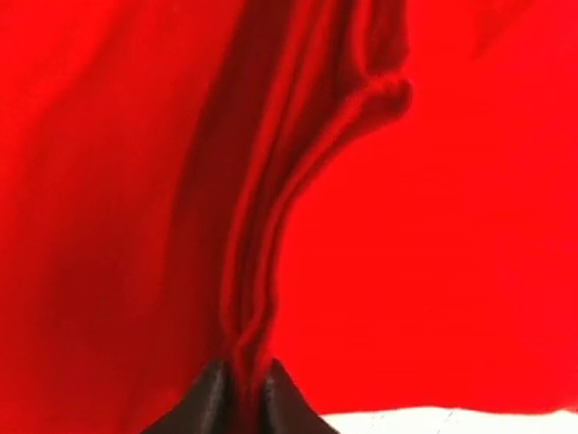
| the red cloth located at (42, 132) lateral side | Left |
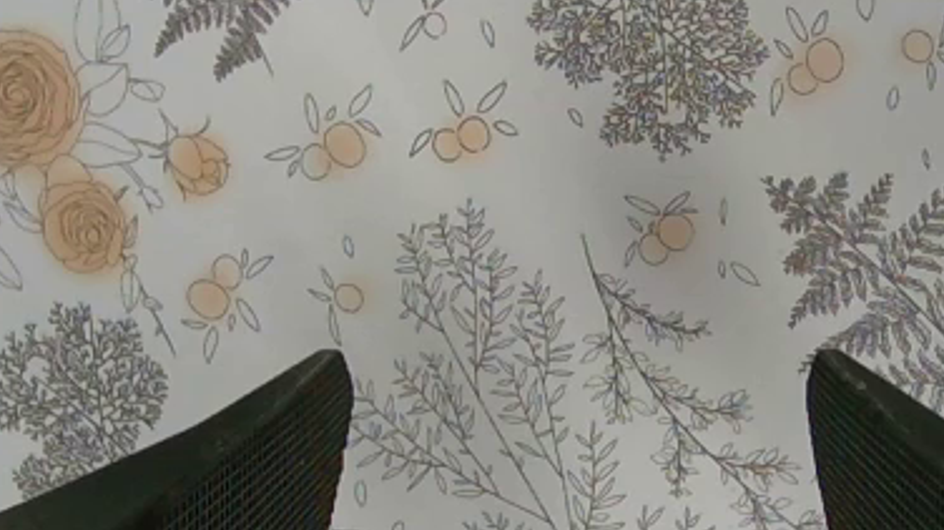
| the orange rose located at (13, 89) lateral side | Left |
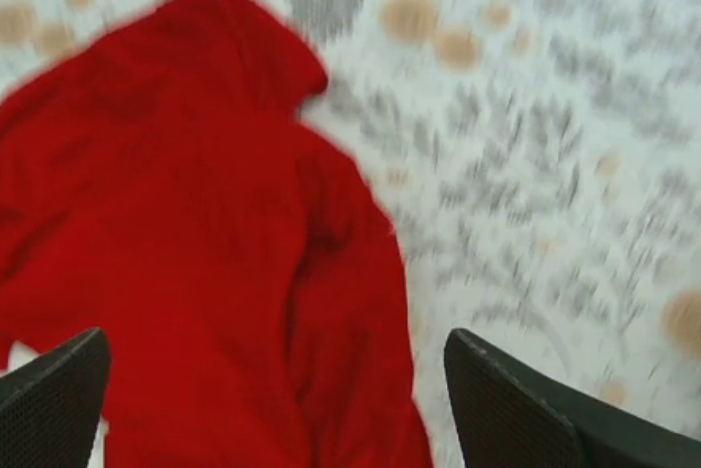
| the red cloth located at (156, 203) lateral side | Left |
